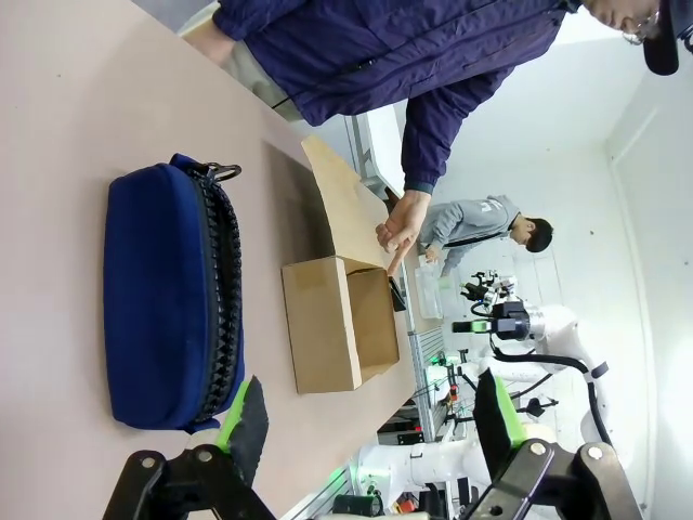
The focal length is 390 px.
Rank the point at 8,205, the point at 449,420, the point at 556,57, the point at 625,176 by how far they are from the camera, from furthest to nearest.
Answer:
the point at 625,176 → the point at 449,420 → the point at 556,57 → the point at 8,205

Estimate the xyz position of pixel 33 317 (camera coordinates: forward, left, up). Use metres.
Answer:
(0.209, 0.217, -0.036)

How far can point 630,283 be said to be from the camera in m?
2.902

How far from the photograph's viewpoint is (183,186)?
266mm

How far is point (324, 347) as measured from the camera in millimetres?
520

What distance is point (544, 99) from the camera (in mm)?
2296

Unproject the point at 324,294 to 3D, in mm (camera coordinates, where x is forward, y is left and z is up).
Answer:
(526, 30, -38)

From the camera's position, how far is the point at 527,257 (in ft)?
10.726

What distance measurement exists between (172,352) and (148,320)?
0.032 metres

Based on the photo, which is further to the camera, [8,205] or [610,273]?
[610,273]

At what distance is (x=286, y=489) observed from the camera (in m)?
0.446

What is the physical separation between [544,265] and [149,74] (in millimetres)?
3485

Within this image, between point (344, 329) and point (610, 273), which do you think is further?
point (610, 273)

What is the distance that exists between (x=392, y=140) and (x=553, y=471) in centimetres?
161.1

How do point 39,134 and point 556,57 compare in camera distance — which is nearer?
point 39,134

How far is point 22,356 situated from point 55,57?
24.6 cm

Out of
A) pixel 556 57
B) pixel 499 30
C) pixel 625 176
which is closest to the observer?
pixel 499 30

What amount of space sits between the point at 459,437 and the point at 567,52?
2.442 metres

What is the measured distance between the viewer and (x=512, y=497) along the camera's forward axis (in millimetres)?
77

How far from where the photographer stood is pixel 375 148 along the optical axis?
4.126 ft

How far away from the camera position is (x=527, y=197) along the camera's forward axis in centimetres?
329.0

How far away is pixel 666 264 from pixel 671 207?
501 millimetres

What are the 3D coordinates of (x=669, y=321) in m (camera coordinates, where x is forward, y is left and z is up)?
(2.415, -2.641, -0.452)
